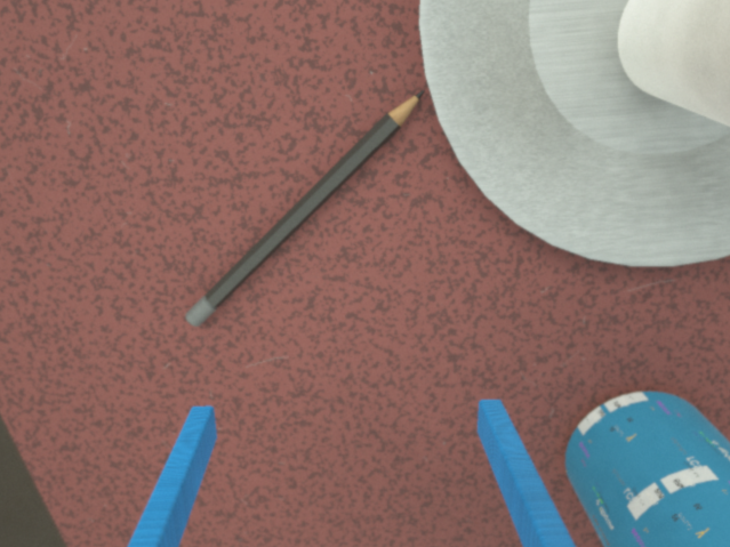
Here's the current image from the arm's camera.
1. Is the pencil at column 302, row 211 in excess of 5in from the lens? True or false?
True
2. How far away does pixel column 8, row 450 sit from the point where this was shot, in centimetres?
75.8cm
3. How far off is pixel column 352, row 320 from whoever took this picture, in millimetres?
253mm
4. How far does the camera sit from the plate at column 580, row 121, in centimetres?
22.3cm
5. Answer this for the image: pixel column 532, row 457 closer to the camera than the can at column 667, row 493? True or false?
False
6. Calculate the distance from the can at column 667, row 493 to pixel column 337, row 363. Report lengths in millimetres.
135mm
